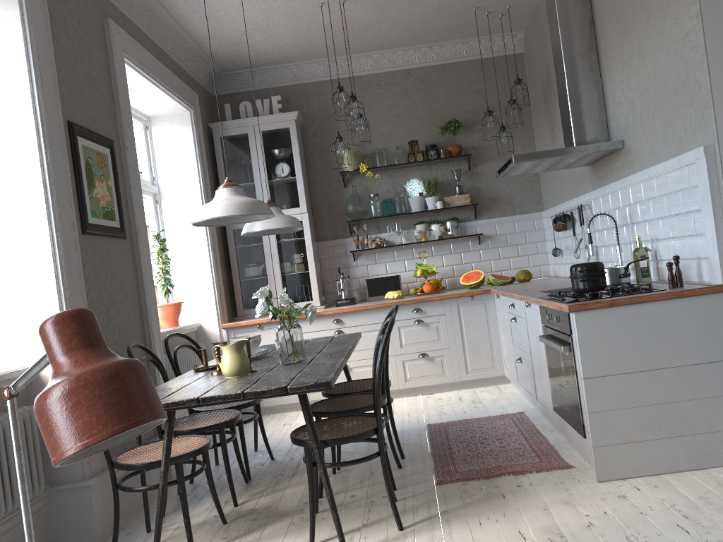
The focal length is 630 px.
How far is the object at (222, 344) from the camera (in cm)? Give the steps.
Edges: (227, 341), (218, 368)
Actual size: about 14.1 cm
Size in the image = sqrt((227 - 218)^2 + (368 - 341)^2) = 28 px
Distance from the camera = focal length * actual size / size in the image = 630 * 14.1 / 28 = 317.2 cm
